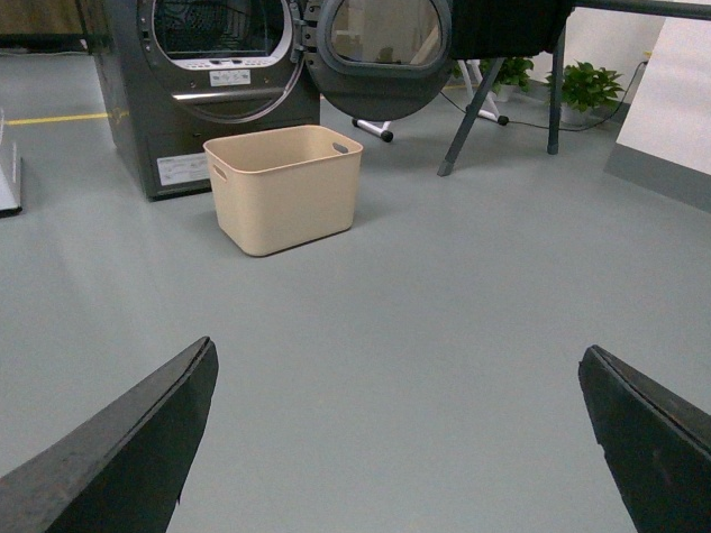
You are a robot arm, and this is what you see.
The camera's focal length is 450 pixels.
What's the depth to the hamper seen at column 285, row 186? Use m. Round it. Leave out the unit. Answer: 1.10
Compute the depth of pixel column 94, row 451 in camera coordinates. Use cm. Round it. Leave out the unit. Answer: 6
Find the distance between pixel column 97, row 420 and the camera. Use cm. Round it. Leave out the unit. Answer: 7
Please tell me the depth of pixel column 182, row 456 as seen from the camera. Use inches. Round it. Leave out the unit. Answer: 3
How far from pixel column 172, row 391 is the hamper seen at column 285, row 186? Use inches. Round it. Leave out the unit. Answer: 41
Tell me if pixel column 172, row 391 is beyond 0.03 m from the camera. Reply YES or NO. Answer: YES.
